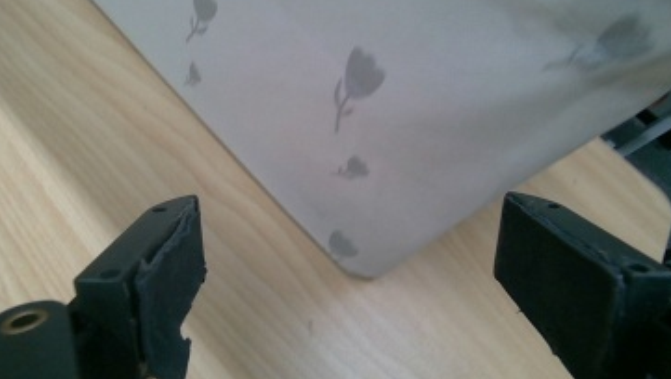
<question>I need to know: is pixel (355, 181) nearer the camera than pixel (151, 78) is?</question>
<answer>Yes</answer>
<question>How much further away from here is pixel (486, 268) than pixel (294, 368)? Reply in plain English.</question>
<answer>Estimated 80mm.</answer>
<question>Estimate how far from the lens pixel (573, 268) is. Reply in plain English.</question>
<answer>That's 73mm.</answer>
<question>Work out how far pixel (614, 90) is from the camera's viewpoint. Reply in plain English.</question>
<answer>Its depth is about 114mm.</answer>
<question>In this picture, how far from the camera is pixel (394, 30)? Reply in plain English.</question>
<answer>It's roughly 139mm from the lens.</answer>
